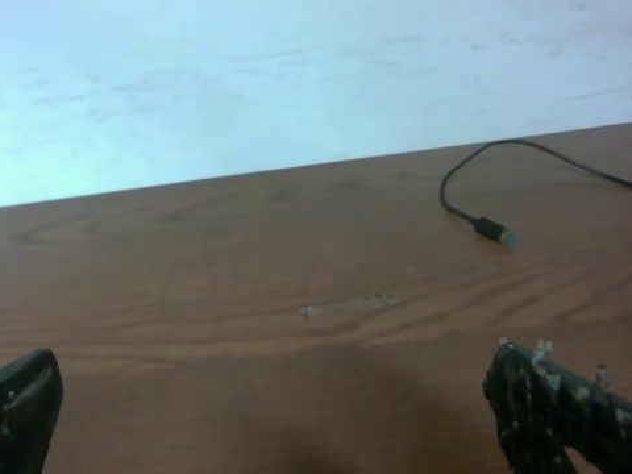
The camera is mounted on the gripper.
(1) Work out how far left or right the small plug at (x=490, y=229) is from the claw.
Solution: 21.4 cm right
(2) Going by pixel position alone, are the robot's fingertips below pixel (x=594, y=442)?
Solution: no
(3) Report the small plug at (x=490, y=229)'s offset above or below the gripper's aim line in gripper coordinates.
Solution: 9.4 cm down
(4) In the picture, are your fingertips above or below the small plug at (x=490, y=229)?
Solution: below
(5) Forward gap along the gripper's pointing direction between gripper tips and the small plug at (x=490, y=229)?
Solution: 30.6 cm
